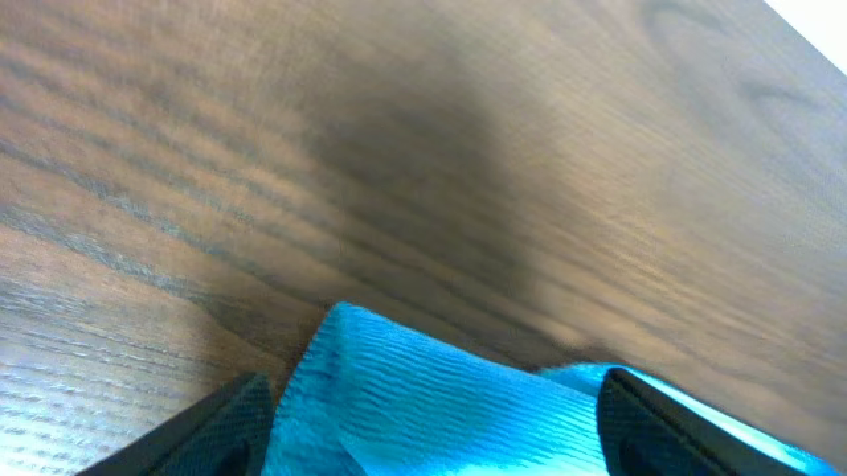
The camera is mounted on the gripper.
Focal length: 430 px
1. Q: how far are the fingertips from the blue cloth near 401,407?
Distance is 4.1cm.
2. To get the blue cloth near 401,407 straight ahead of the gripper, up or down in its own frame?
Go down.
